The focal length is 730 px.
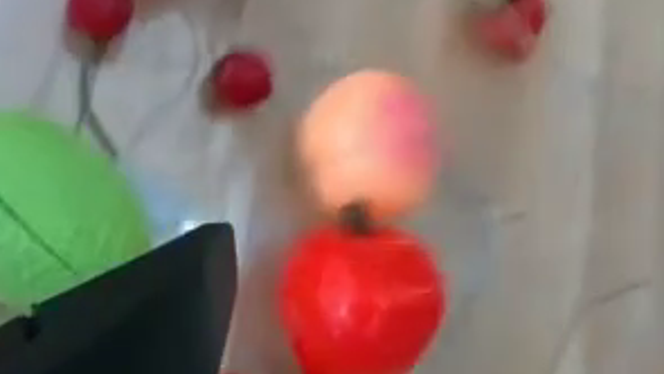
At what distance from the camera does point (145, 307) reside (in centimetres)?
8.2

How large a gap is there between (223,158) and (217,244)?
0.182 metres

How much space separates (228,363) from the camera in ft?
0.879

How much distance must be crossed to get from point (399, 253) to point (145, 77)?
115 millimetres

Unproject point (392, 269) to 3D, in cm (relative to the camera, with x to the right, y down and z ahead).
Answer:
(2.0, 2.6, 23.7)

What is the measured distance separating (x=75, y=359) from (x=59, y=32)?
8.72 inches

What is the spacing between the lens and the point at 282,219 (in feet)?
0.933

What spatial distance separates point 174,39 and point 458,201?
134 mm

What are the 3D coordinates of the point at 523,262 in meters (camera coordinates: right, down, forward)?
(0.086, 0.034, 0.320)

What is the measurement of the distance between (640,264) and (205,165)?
21.2 cm

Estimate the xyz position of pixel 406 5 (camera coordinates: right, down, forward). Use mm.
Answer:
(34, -81, 321)

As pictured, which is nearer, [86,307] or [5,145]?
[86,307]

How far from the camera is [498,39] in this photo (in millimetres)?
325

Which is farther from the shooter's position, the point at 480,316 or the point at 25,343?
the point at 480,316

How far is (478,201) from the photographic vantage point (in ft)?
1.041

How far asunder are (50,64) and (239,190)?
0.259ft

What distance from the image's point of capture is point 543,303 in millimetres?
320

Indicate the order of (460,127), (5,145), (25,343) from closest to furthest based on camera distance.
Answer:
(25,343), (5,145), (460,127)

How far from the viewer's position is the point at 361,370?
23.1 centimetres

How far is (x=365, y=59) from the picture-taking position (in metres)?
0.310

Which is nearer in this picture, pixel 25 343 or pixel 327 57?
pixel 25 343

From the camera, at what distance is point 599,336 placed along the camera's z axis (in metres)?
0.328

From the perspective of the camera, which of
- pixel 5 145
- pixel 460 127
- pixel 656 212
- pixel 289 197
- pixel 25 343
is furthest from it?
pixel 656 212
